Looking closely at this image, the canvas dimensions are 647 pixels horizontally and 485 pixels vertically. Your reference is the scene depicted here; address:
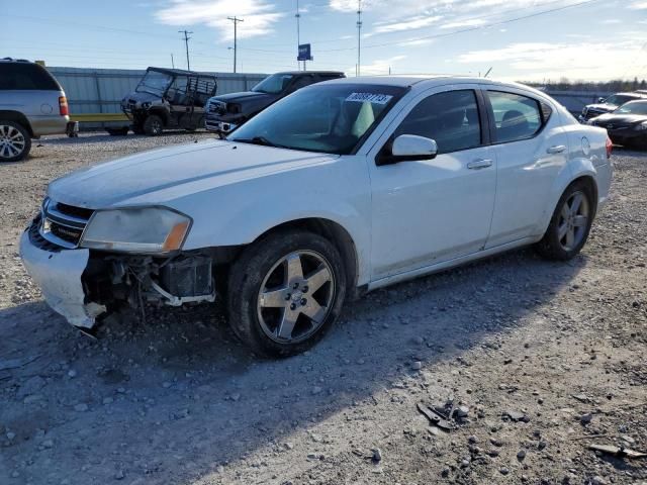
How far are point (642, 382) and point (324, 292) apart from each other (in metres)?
1.92

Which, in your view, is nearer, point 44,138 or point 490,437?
point 490,437

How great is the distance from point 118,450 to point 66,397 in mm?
600

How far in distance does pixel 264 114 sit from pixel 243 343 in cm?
209

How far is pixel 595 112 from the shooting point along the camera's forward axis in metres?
19.5

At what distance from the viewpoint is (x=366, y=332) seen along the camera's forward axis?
3.68m

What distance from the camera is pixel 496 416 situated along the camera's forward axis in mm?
2770

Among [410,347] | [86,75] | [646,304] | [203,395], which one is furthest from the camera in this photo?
[86,75]

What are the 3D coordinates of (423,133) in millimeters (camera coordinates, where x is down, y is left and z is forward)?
(-761, -698, 3783)

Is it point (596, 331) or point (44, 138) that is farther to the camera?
point (44, 138)

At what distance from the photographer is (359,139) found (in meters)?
3.57

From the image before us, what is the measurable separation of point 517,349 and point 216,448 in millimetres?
2016

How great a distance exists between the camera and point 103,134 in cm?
1831

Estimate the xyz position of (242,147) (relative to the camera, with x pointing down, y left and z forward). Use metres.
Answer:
(-0.68, 0.58, 3.85)

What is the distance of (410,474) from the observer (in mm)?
2361

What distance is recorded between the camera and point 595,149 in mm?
5094

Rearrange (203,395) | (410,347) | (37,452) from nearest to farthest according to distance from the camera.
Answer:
1. (37,452)
2. (203,395)
3. (410,347)

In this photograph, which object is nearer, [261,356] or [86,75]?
[261,356]

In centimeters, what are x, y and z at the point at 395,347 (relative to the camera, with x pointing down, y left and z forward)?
(68, -47, 350)

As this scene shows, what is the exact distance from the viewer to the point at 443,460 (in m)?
2.45

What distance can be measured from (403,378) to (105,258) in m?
1.79

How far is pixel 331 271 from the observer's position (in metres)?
3.36

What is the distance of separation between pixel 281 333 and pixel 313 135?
144 centimetres
